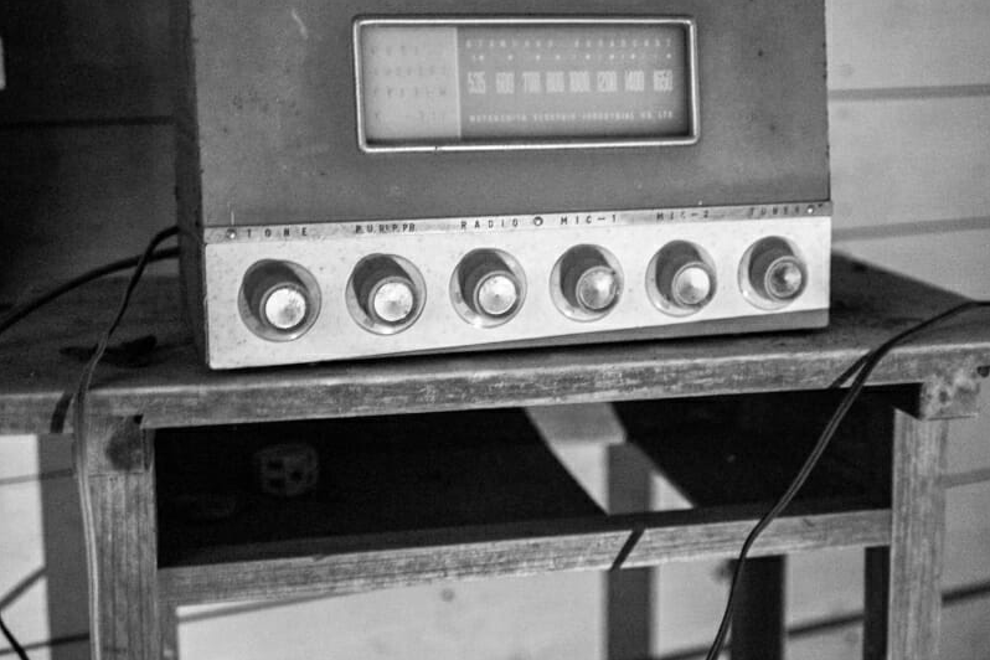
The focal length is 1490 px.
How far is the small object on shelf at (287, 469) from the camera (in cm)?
126.7
